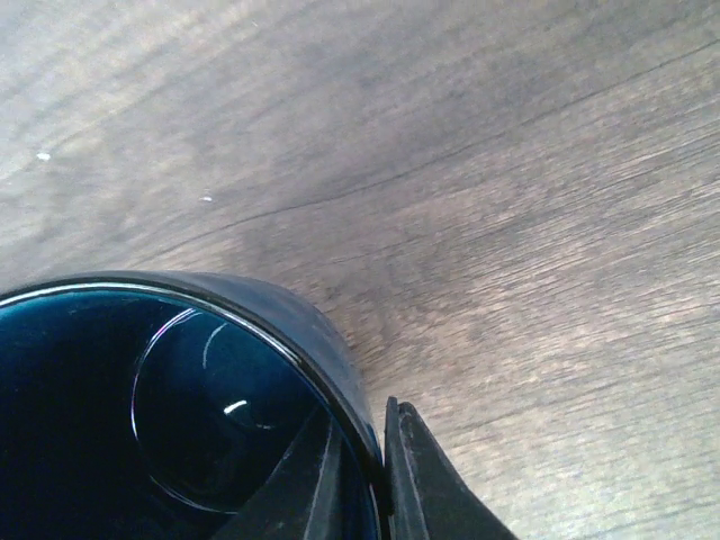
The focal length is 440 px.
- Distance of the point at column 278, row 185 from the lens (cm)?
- That's 19.4cm.
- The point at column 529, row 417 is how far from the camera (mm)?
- I'd estimate 154mm.
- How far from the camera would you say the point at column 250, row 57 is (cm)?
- 20.9cm, roughly.
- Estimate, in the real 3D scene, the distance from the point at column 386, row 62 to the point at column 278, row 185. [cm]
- About 7.2cm, straight-line.
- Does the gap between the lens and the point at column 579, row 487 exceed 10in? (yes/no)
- No
